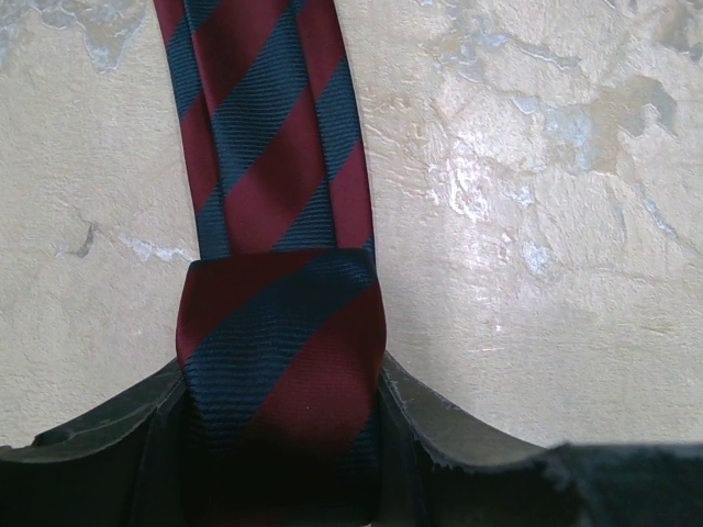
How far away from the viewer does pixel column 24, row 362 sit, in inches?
5.8 inches
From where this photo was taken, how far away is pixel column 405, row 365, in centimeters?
15.6 centimeters
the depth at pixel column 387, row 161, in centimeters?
16.3 centimeters
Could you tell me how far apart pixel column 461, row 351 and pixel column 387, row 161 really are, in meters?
0.068 meters
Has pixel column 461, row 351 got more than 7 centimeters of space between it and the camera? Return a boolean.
true
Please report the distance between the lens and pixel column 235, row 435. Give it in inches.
3.8 inches
